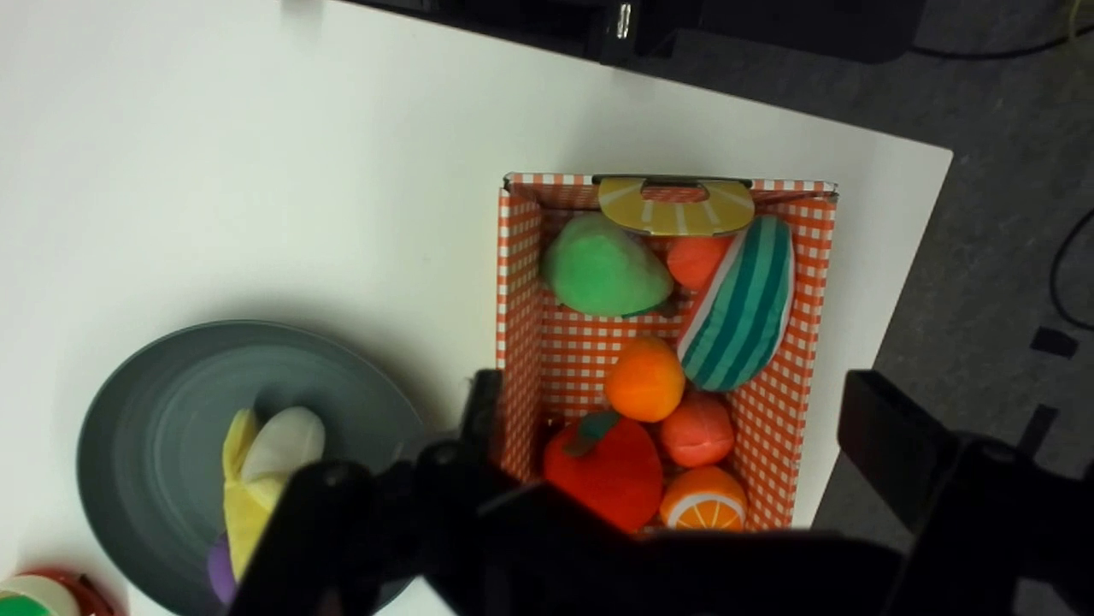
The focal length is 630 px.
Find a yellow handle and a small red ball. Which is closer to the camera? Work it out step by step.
Yellow handle: pixel (675, 221), depth ~ 31.1 cm
Small red ball: pixel (696, 259), depth ~ 38.6 cm
Compare the depths: 31.1 < 38.6
Closer: yellow handle
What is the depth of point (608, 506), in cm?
39.9
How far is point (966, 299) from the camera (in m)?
1.229
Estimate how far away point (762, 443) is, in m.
0.400
